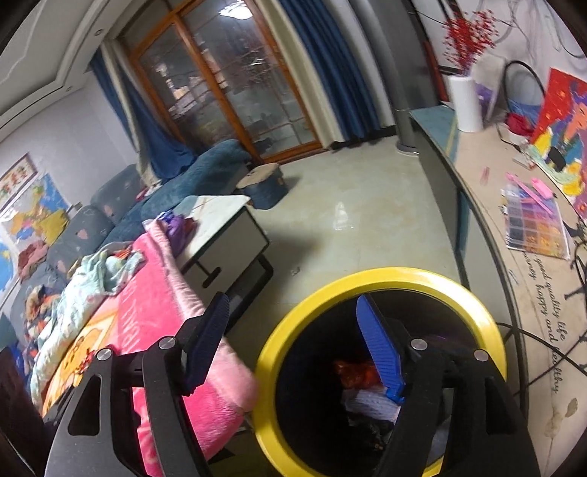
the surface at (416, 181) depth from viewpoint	4 ft
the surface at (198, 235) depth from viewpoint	3 ft
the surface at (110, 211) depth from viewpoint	7 ft
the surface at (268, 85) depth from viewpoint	6 ft
